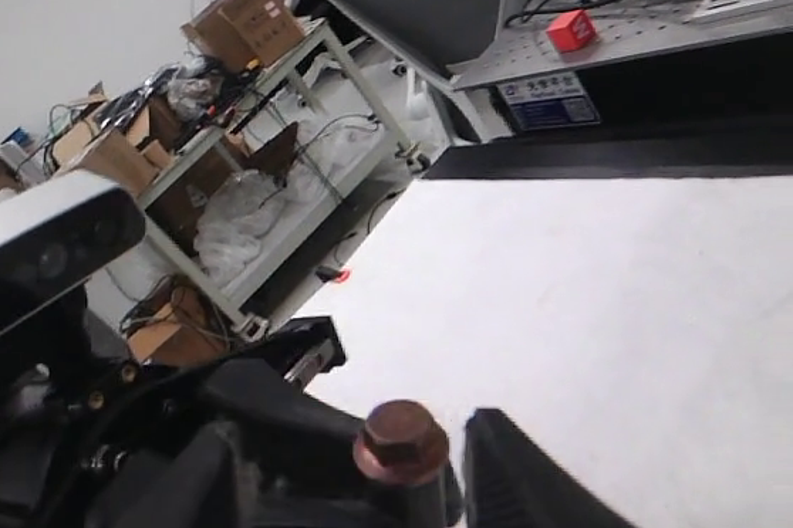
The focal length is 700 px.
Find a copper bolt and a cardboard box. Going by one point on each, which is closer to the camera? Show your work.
Copper bolt: at (400, 447), depth ≈ 15.2 cm
Cardboard box: at (108, 156), depth ≈ 258.6 cm
Depths: 15.2 < 258.6
Closer to the camera: copper bolt
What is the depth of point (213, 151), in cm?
325.8
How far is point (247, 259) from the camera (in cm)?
293.4
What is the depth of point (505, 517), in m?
0.090
